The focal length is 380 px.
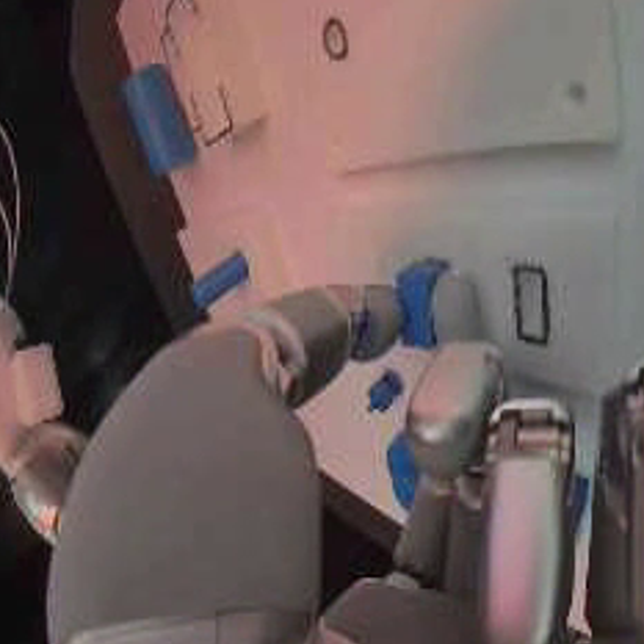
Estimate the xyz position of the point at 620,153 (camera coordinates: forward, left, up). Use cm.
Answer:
(7.5, -7.6, 3.8)

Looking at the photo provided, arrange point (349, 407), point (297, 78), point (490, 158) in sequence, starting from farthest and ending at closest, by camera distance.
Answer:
point (349, 407)
point (297, 78)
point (490, 158)

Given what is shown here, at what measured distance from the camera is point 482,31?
0.086 meters

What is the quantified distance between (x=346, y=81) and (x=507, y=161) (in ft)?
0.206

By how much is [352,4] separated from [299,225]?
97mm

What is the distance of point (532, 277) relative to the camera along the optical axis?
0.106 meters

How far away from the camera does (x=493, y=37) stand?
85 mm

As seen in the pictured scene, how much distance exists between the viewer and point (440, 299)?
0.122 metres

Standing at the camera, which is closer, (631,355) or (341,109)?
(631,355)

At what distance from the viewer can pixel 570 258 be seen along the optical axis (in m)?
0.094

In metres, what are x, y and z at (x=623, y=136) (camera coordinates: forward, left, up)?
(0.073, -0.076, 0.041)

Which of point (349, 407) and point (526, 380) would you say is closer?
point (526, 380)

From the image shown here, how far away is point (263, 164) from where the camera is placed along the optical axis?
197 millimetres

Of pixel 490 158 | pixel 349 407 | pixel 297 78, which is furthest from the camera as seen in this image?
pixel 349 407

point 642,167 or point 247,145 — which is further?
point 247,145

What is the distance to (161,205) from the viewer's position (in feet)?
1.231

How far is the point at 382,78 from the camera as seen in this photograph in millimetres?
117

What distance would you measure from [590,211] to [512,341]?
0.047 m

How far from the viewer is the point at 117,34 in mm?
284

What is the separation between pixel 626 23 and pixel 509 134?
0.041 meters

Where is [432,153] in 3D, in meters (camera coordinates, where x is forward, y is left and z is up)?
(0.115, -0.035, 0.045)

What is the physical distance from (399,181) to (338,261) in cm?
5.5

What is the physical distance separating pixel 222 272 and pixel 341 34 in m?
0.143
